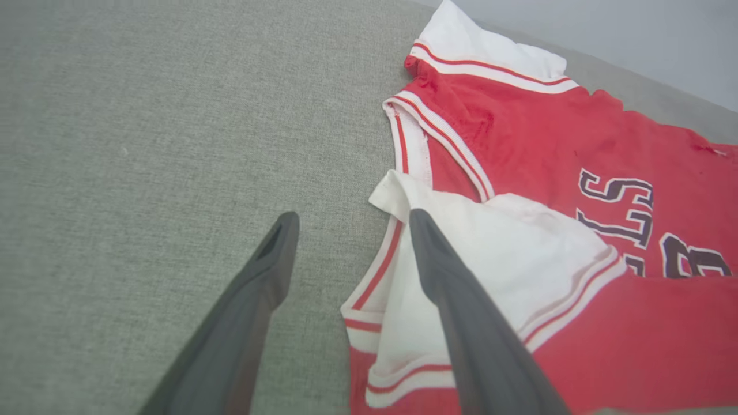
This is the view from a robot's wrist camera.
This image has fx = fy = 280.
What's the distance from my viewpoint to the sleeve located at <519, 248>?
[1] 5.7 in
[2] 2.8 in
[3] 11.7 in
Answer:
[1]
What's the camera's distance to the spot at pixel <443, 69>?
[1] 5.4 in
[2] 8.7 in
[3] 14.1 in
[4] 3.3 in
Answer:
[2]
how far away is the spot at pixel <153, 164> from the camera in this shot
[1] 6.0 in
[2] 2.4 in
[3] 1.5 in
[4] 3.8 in
Answer:
[1]
